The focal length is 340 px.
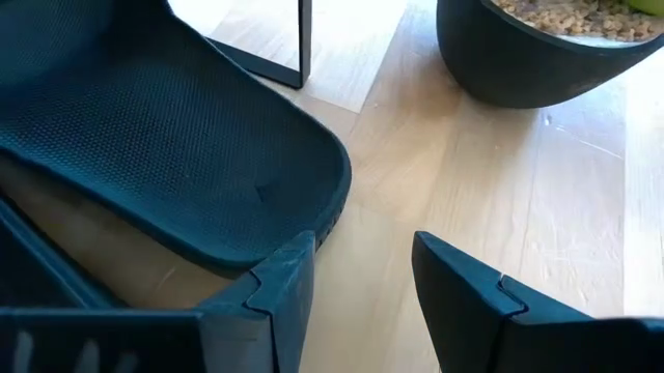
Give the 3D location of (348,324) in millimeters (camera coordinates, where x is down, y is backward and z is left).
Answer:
(50, -125, -5)

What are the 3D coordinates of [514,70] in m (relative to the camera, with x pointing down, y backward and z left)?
(-0.053, -0.148, -0.079)

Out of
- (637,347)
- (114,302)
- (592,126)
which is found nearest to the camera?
(637,347)

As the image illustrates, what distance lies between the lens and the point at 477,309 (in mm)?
67

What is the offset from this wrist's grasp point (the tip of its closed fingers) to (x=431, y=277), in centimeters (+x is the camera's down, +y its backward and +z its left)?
(0.4, 2.0, -1.5)

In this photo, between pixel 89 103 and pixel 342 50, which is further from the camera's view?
pixel 342 50

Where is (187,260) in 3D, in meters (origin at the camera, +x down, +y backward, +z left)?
(0.027, -0.128, 0.057)

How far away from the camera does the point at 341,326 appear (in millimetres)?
124

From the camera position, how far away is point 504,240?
0.144 m

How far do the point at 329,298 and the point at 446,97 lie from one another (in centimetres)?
11.8

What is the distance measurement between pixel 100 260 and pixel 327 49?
147 mm

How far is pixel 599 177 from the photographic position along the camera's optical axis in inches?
6.37

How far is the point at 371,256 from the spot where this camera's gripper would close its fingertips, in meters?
0.028

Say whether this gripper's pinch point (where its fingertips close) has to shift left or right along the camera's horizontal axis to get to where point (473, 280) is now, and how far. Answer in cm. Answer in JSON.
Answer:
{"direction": "right", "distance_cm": 1.9}

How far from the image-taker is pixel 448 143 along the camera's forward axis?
16.3cm

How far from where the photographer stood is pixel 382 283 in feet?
0.434

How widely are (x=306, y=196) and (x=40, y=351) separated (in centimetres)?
10.9

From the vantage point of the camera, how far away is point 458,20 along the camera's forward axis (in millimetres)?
154

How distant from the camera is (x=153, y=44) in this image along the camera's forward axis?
161mm

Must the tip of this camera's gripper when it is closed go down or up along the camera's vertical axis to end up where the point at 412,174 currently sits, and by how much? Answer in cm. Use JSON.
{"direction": "up", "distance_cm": 2.6}

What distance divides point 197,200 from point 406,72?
12.5cm

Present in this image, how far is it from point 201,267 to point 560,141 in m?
0.179

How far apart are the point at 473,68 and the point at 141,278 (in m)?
0.172

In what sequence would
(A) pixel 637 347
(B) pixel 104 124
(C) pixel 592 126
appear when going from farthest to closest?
(C) pixel 592 126
(B) pixel 104 124
(A) pixel 637 347

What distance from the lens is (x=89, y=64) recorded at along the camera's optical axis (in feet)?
0.498

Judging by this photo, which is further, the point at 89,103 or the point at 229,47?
the point at 229,47

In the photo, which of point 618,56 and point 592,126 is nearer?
point 618,56
